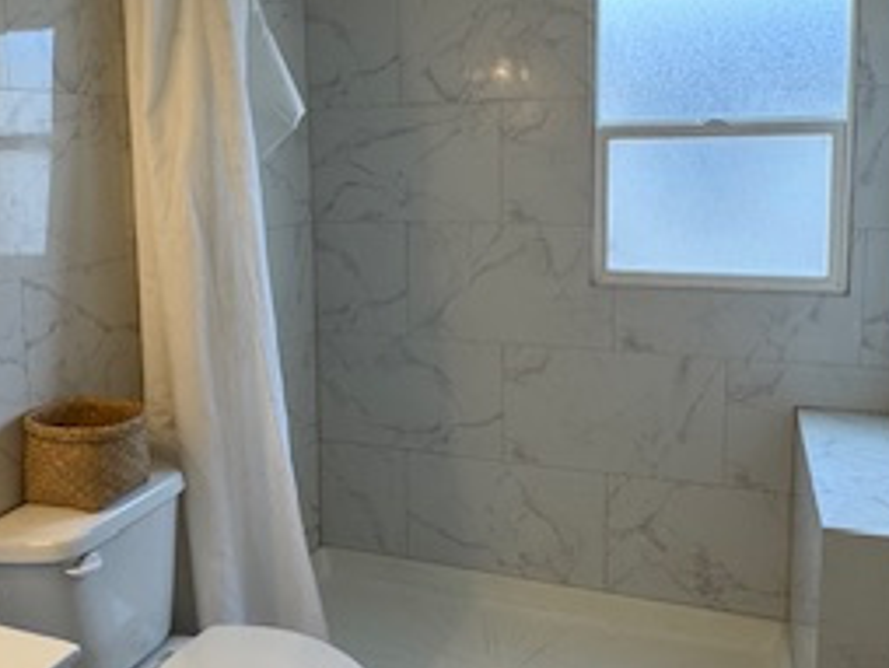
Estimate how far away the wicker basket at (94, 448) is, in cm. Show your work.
Endpoints: (20, 454), (152, 454)
True size ≈ 25.1 cm
Size in the image = 152 − 20 = 132 px
Focal length ≈ 890 px
Distance from the camera = focal length × true size ÷ size in the image = 890 × 25.1 ÷ 132 = 169.2 cm
